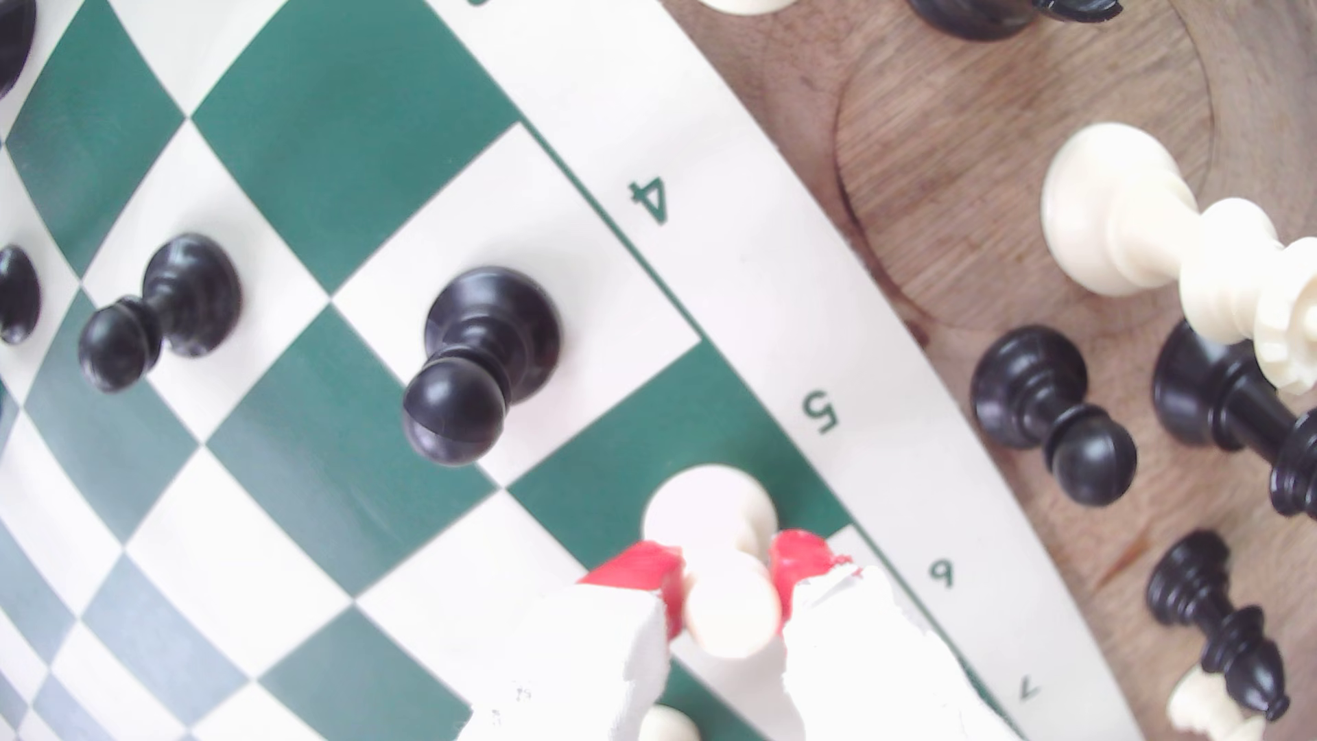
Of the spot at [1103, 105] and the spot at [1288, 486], the spot at [1103, 105] is lower.
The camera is 10.6 centimeters above the table.
